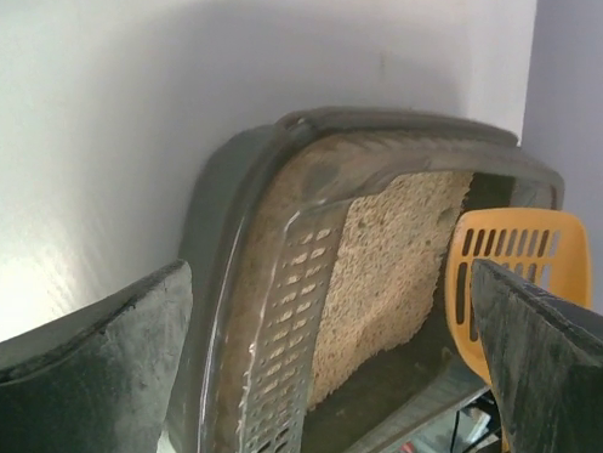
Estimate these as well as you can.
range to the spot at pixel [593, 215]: 676 millimeters
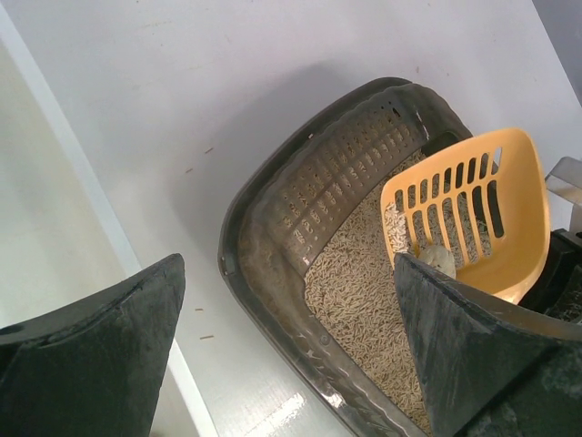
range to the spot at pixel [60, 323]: 81 millimeters
